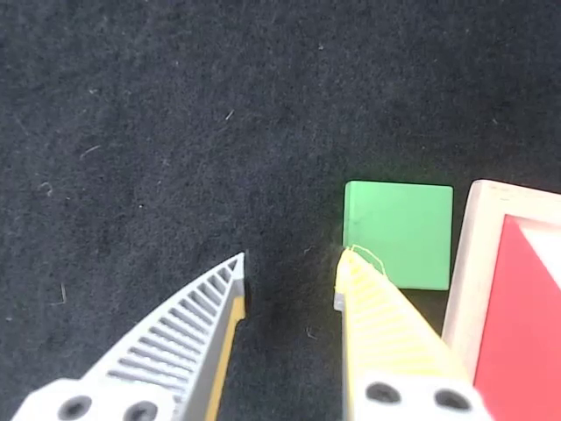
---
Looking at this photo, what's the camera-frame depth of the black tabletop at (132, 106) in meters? 0.138
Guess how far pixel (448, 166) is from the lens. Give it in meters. 0.140
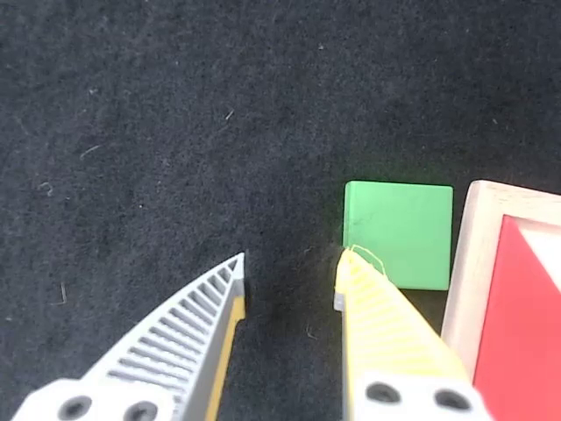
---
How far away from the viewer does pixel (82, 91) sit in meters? 0.138
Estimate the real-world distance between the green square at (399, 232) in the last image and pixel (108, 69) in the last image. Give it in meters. 0.113
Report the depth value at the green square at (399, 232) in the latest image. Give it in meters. 0.132
